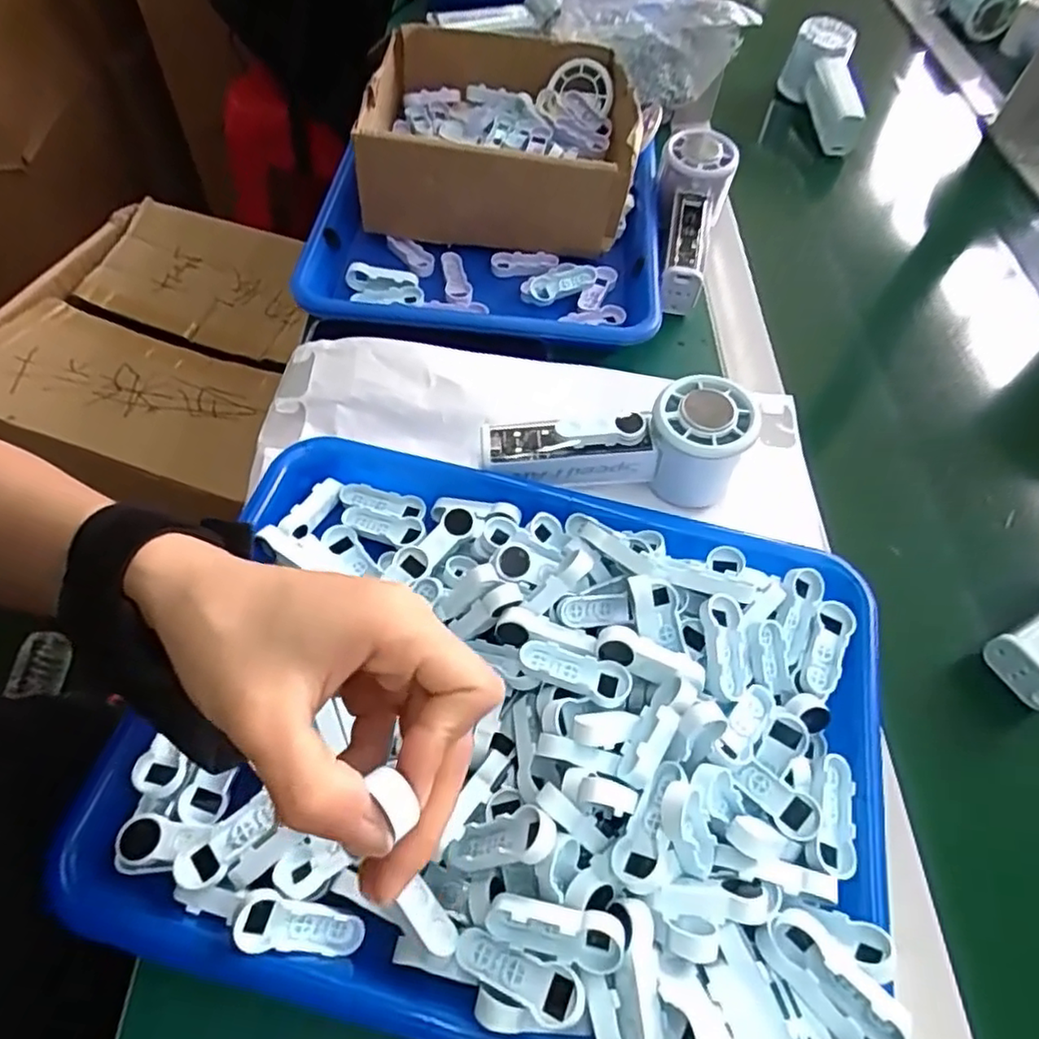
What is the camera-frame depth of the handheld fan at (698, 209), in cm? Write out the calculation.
Edge pixels: (714, 130), (662, 311)
Real span parallel to the image plane ≈ 14.5 cm
Apparent span = sqrt((714 - 662)^2 + (311 - 130)^2) = 188 px
Focal length ≈ 640 px
Distance from the camera = focal length * real span / apparent span = 640 * 14.5 / 188 = 49.4 cm
